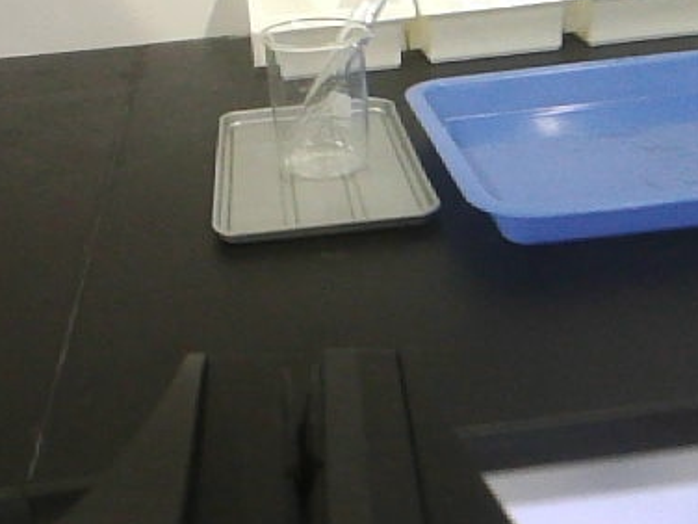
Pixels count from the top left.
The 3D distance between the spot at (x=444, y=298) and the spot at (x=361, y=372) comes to 38.7 centimeters.
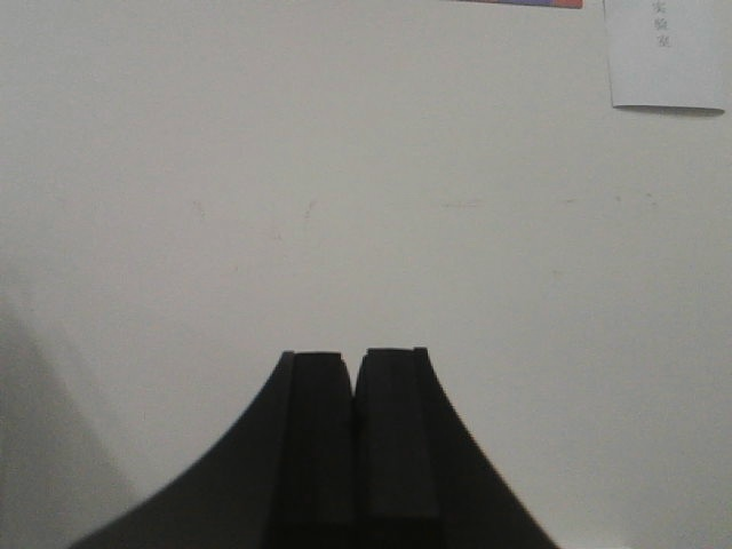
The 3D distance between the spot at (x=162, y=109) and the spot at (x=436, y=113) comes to 43.0 centimeters.
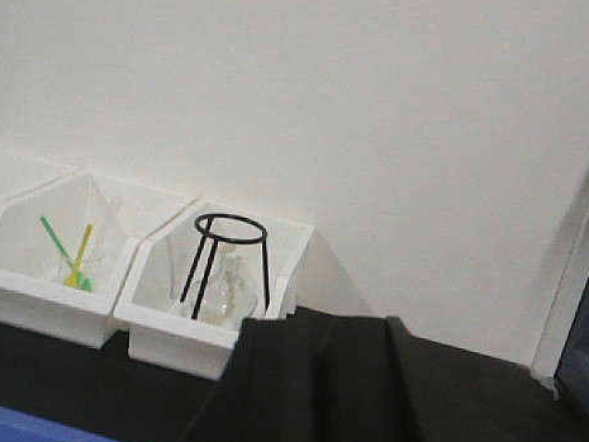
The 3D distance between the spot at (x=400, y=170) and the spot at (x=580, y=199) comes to 21.6 centimeters.
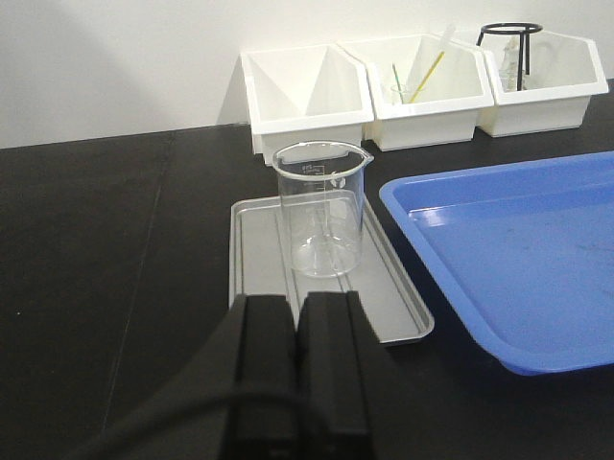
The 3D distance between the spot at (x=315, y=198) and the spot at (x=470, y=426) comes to 18.0 centimeters.
